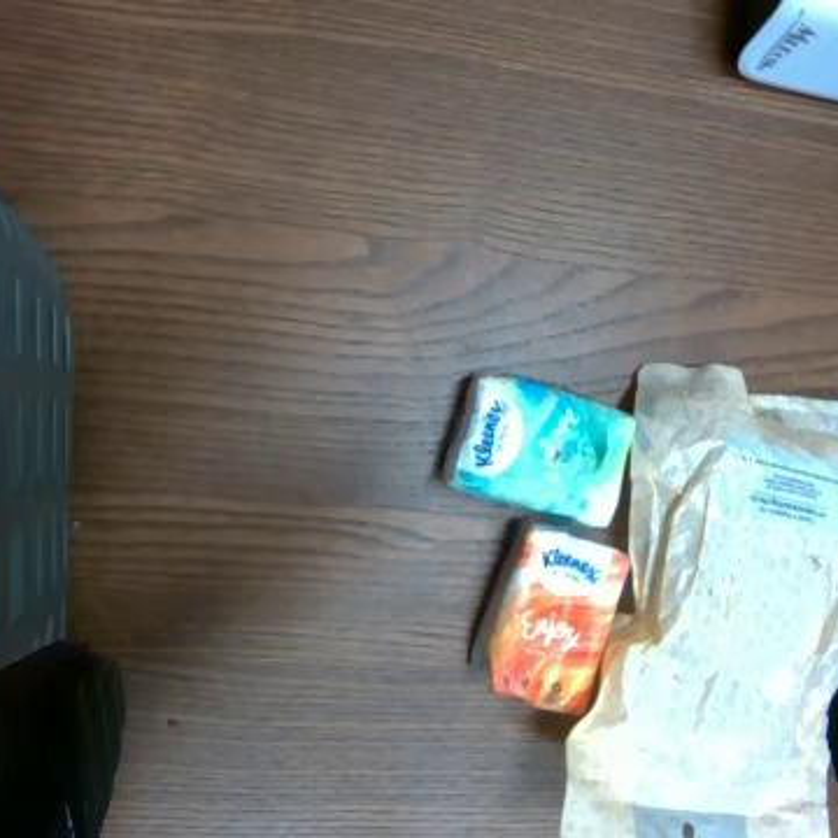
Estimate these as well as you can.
Find the true width of the orange pack at pixel <545, 627>.
About 5.2 centimeters, judging by the image.
Quick question, how long is the orange pack at pixel <545, 627>?
7.5 centimeters or so.
Is the teal pack at pixel <541, 452> more than 9.8 centimeters in width? (Y/N)
N.
Estimate the actual length of the teal pack at pixel <541, 452>.
Best guess, 7.6 centimeters.
Find the depth of the orange pack at pixel <545, 627>.
Maybe 33.2 centimeters.
